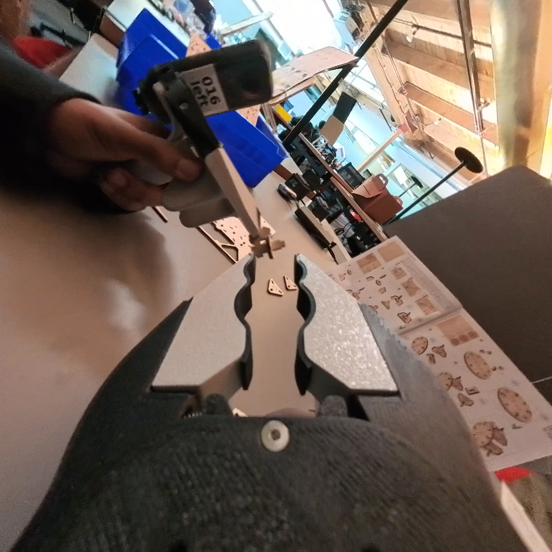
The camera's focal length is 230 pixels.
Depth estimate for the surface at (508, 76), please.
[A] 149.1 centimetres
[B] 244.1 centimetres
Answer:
[B] 244.1 centimetres
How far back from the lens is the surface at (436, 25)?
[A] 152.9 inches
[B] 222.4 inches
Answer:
[A] 152.9 inches
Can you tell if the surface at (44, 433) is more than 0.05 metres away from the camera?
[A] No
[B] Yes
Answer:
[B] Yes
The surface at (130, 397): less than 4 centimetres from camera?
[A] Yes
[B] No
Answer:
[B] No
